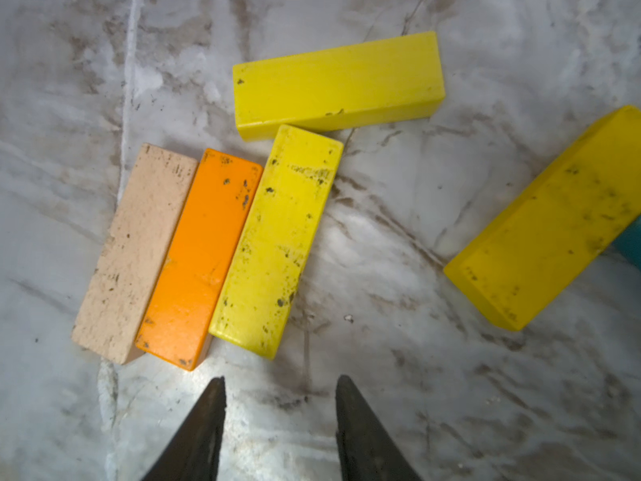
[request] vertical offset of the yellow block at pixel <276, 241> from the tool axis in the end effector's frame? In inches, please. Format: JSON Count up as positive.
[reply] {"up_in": 1.4}
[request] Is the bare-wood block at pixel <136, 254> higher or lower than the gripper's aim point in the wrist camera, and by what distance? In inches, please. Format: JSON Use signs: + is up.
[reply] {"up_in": 1.1}
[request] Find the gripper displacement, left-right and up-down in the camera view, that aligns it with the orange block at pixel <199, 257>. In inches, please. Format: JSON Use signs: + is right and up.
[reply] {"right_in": -1.5, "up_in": 1.1}
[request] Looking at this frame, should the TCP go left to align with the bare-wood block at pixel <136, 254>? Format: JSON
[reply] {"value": true}
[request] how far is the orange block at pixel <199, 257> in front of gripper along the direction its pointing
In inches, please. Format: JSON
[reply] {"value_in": 1.6}
